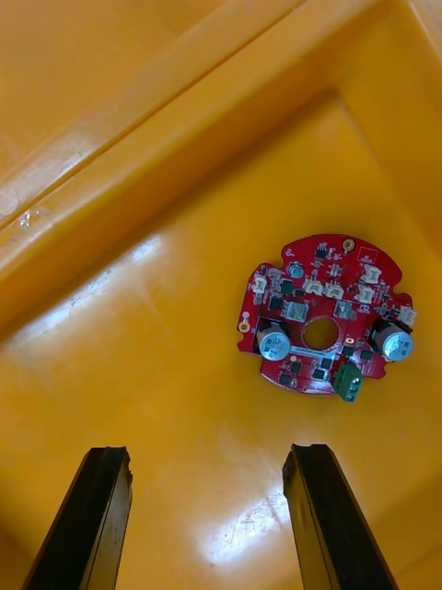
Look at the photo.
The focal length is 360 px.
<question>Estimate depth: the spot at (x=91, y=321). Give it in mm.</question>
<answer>200 mm</answer>
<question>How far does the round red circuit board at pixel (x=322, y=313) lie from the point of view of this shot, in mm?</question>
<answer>193 mm</answer>
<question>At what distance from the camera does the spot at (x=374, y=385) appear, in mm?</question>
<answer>210 mm</answer>
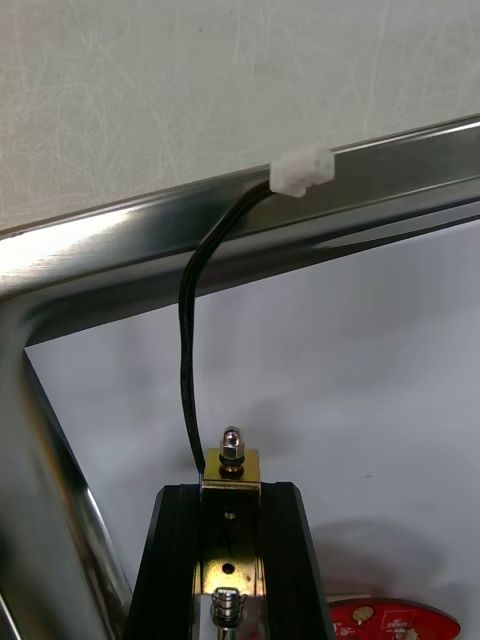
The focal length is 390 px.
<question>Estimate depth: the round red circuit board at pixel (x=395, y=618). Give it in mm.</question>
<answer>114 mm</answer>
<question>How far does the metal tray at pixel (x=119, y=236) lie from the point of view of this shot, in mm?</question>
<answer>75 mm</answer>
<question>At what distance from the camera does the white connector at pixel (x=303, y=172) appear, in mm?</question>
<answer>75 mm</answer>
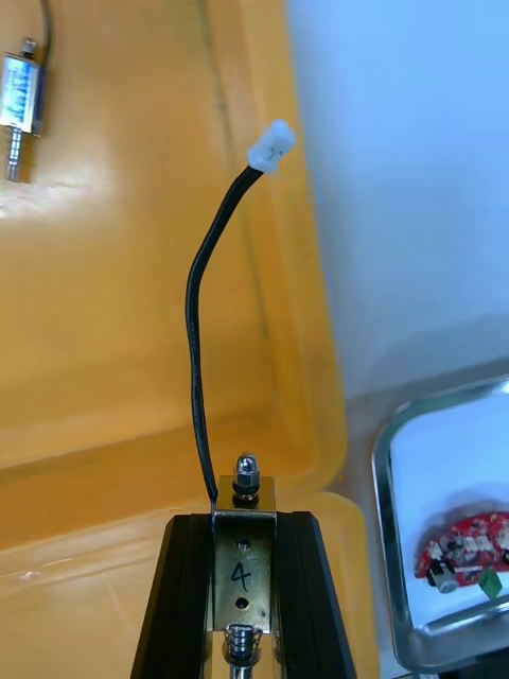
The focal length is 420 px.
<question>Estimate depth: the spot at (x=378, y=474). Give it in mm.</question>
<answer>275 mm</answer>
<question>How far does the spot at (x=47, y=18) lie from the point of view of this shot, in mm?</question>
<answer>189 mm</answer>
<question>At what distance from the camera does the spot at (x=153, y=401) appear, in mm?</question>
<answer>254 mm</answer>
